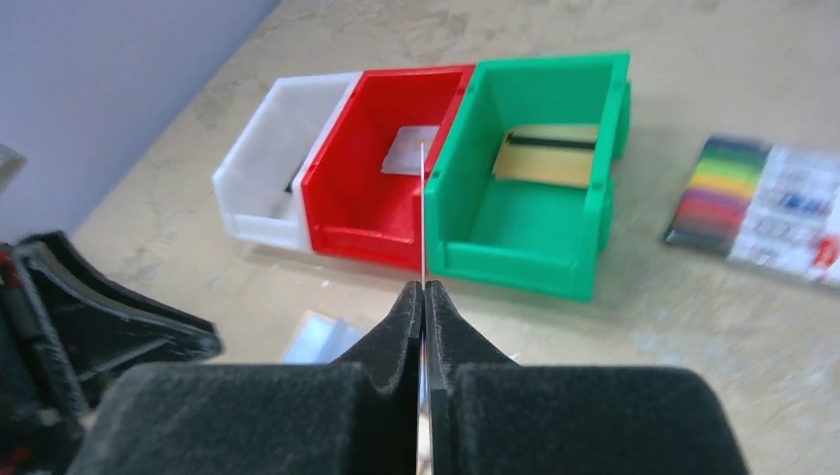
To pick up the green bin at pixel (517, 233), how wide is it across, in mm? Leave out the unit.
120
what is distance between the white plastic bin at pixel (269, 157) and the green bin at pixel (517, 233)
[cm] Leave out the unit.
28.5
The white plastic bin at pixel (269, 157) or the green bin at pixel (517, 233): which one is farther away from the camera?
white plastic bin
